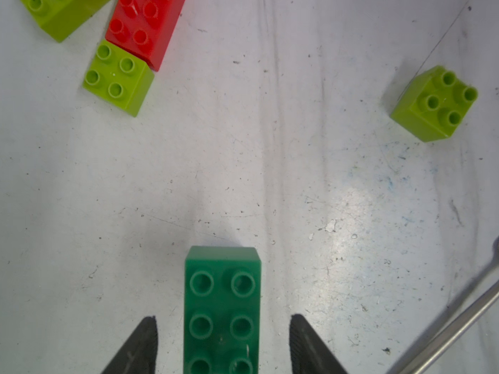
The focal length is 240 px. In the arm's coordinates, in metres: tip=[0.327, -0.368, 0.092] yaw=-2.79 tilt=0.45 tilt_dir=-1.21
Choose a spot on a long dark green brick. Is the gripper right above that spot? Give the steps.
Long dark green brick: pixel (221, 308)
Where the gripper would land: (218, 324)
Offset right in the picture ≈ 0.001 m
Offset up in the picture ≈ 0.008 m
Picture right, in the arm's axes = (cos(yaw), sin(yaw)) = (cos(-2.79), sin(-2.79)) = (-0.939, -0.344)
Picture up, in the arm's axes = (-sin(yaw), cos(yaw)) = (0.344, -0.939)
Move = offset right * picture right + offset up * picture up = 0.001 * (-0.939, -0.344) + 0.008 * (0.344, -0.939) = (0.002, -0.008) m
New position = tip + move = (0.327, -0.368) + (0.002, -0.008) = (0.329, -0.376) m
Length of the move = sqrt(0.002^2 + (-0.008)^2) = 0.008 m
Lined up (within 0.02 m)? 0.008 < 0.02, so yes
